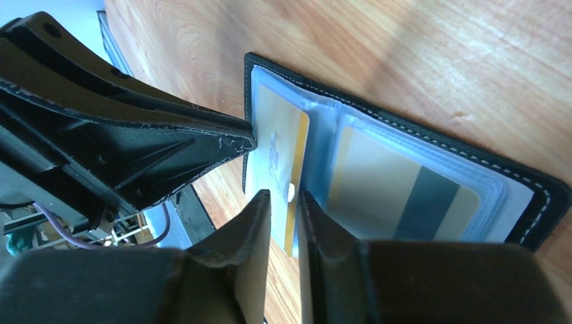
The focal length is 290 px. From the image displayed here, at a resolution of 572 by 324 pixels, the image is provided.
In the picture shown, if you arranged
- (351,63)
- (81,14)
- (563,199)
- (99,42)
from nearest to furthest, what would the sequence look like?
(563,199) → (351,63) → (81,14) → (99,42)

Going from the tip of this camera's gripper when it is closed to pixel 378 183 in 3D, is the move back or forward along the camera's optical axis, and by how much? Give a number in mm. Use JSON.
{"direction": "back", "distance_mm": 35}

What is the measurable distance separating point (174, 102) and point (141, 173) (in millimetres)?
43

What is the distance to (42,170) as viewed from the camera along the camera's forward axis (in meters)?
0.13

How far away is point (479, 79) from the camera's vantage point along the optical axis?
0.267 ft

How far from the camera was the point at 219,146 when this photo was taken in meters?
0.16

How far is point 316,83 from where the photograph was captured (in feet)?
0.44

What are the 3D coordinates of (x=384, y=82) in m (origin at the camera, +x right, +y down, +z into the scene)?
(0.037, -0.029, 0.106)

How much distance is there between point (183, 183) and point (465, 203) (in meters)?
0.14

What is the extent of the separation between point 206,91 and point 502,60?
208 millimetres

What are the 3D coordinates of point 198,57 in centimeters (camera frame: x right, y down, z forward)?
(-6.9, -8.4, 23.5)

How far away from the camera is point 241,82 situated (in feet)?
0.62

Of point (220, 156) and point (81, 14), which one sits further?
point (81, 14)

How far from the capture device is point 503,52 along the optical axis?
0.248ft

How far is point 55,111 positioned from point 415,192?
0.15 metres

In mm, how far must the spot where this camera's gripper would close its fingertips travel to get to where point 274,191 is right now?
18

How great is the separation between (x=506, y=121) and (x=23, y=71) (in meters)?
0.17

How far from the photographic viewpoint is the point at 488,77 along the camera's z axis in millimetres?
80

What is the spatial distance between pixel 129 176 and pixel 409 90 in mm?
141

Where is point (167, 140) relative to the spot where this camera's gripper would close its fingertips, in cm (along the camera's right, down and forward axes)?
(-5.5, -2.8, 0.4)

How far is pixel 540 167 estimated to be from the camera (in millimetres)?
76

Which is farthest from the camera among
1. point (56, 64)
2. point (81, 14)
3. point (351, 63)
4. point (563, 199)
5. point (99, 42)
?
point (99, 42)

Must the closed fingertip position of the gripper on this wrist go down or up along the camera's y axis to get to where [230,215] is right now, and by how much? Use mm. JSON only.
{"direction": "down", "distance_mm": 36}

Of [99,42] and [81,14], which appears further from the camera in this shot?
[99,42]

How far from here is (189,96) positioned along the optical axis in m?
0.28

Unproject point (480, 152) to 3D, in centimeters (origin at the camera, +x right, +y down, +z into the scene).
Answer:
(5.9, -0.2, 8.5)

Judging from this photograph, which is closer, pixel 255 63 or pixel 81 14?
pixel 255 63
